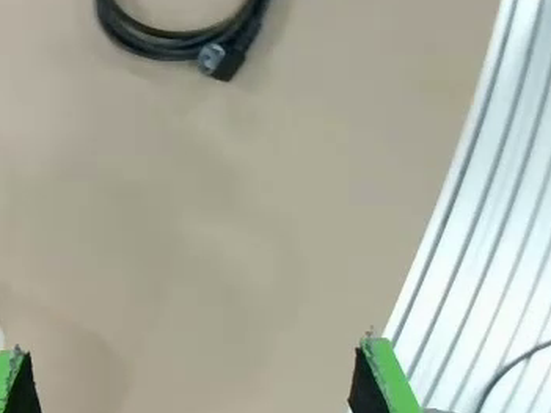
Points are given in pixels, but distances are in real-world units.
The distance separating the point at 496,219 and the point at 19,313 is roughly 46.2 cm.
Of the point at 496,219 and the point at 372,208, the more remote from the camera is the point at 496,219.
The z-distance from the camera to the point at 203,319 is 42.6 cm.
